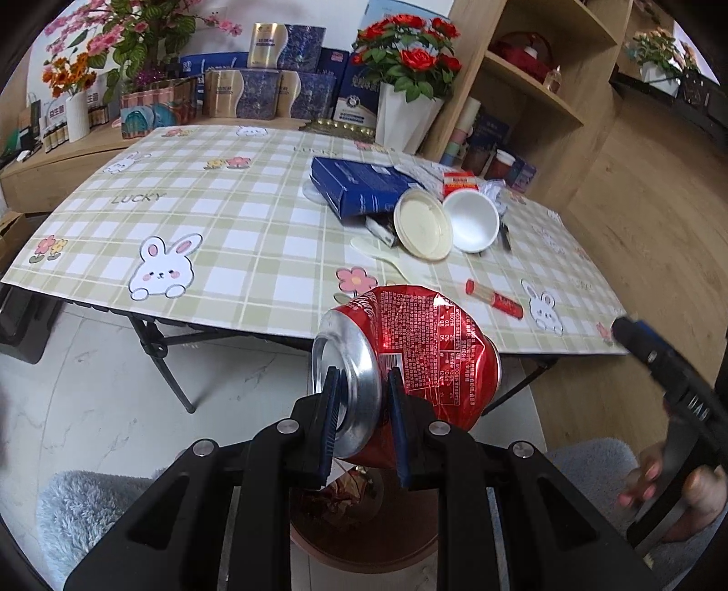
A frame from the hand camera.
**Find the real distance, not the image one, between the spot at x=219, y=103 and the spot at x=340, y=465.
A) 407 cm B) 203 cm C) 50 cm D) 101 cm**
D)

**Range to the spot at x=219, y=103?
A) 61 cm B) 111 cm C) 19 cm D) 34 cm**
A)

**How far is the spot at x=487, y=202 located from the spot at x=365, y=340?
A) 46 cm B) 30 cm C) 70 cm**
B)

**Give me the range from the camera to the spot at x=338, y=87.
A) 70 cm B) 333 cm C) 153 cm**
A)

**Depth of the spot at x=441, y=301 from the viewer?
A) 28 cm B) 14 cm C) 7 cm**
B)

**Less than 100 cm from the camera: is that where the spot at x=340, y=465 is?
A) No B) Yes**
B)

